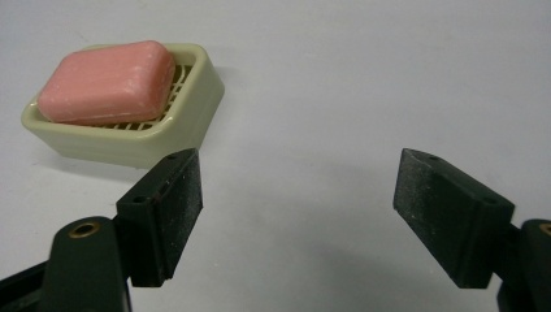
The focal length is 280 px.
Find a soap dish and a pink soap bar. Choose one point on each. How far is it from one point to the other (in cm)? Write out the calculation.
Soap dish: at (133, 144), depth ≈ 16.5 cm
Pink soap bar: at (108, 86), depth ≈ 16.7 cm
Difference in the image plane ≈ 3.8 cm
Depth difference = 16.7 − 16.5 = 0.2 cm
Total distance = √(difference in the image plane² + depth difference²) = √(3.8² + 0.2²) = 3.8 cm
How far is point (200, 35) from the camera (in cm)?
25.9
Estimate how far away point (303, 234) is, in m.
0.146
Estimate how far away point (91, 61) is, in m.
0.183
